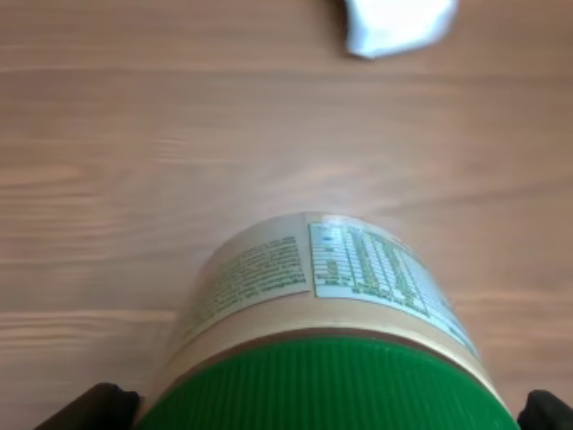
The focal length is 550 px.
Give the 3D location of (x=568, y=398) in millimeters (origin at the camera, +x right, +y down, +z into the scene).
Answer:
(266, 173, 492)

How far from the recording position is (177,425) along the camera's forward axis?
7.8 cm

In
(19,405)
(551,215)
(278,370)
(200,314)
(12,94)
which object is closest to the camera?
(278,370)

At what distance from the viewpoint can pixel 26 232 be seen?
0.466 m

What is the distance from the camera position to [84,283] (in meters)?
0.464

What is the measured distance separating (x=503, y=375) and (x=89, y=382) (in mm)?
362

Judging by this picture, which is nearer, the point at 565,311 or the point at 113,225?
the point at 113,225

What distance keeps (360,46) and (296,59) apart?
6.3 centimetres

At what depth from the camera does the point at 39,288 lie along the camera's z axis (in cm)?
46.0

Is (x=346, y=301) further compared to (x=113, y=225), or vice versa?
(x=113, y=225)

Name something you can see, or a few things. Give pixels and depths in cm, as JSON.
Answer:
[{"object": "jar", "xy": [321, 299], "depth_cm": 9.2}]

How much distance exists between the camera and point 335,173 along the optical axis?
1.656 feet

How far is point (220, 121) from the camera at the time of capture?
0.502 metres

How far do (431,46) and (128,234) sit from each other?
1.117 feet

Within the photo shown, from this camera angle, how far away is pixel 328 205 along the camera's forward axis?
0.499 meters

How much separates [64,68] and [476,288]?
0.422 m

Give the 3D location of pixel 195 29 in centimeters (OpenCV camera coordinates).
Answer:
(-8.3, -17.2, 51.5)

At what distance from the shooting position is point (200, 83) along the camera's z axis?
1.660 feet
